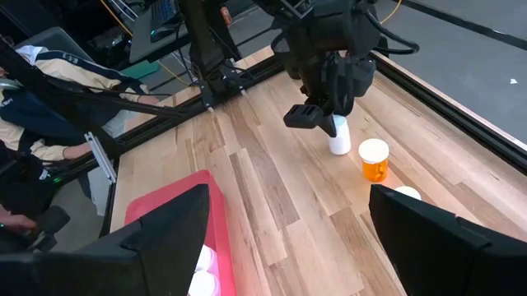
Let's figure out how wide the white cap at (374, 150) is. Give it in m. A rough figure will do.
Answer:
0.04
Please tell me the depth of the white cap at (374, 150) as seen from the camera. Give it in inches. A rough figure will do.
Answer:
16
